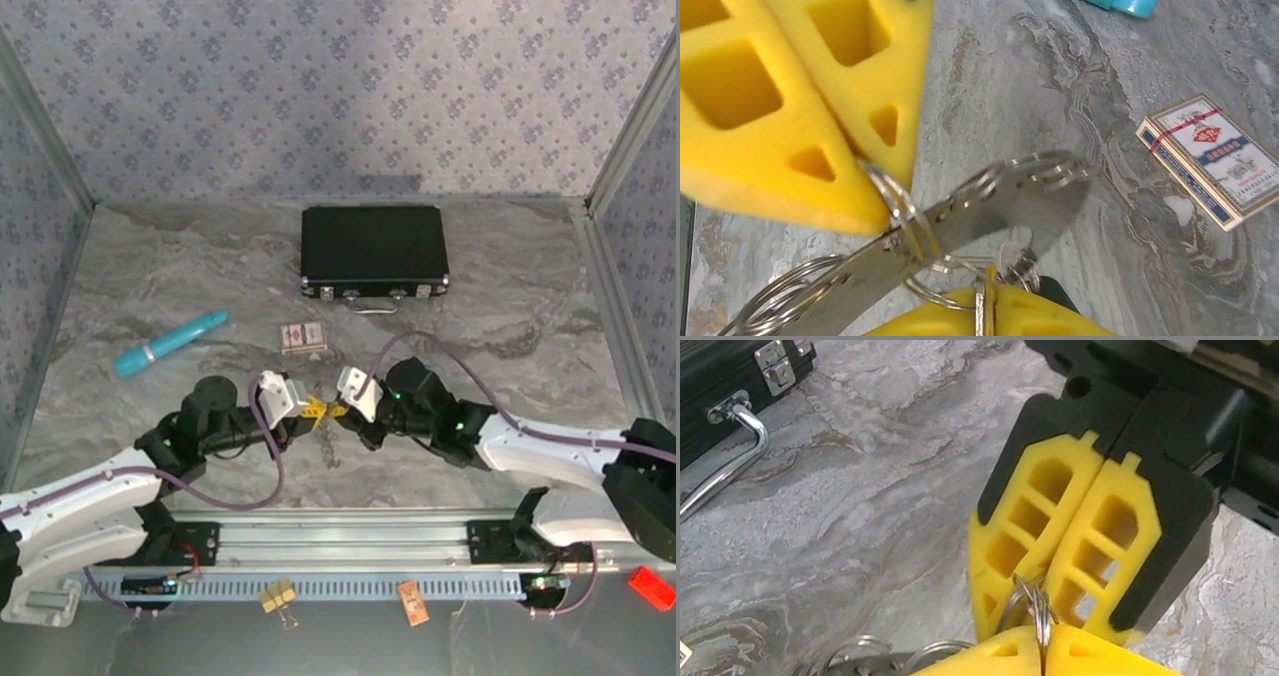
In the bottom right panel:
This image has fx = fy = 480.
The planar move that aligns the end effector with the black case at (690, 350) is 246 mm left and 6 mm up.
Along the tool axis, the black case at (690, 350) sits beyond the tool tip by 269 mm.
